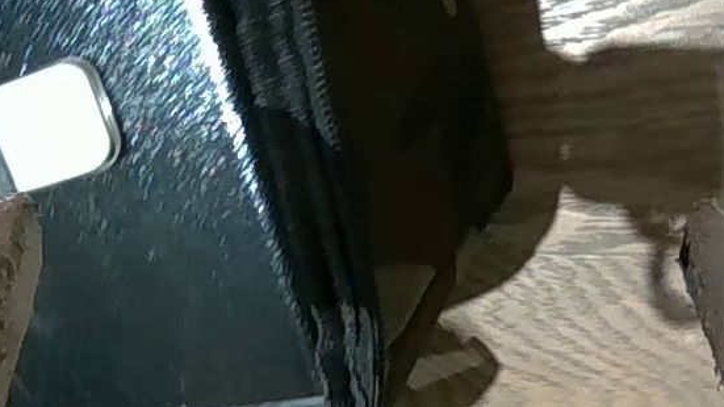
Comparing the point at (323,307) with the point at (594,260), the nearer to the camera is the point at (323,307).
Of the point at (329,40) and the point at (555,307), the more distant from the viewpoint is the point at (555,307).
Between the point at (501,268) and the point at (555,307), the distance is 2.8 centimetres.
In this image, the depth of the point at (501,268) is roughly 36.3 centimetres.
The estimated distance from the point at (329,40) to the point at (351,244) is 4.8 centimetres.
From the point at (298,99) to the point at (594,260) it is 19.7 centimetres.
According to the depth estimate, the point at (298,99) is 19.4 centimetres from the camera.
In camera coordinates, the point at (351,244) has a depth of 20.4 centimetres.
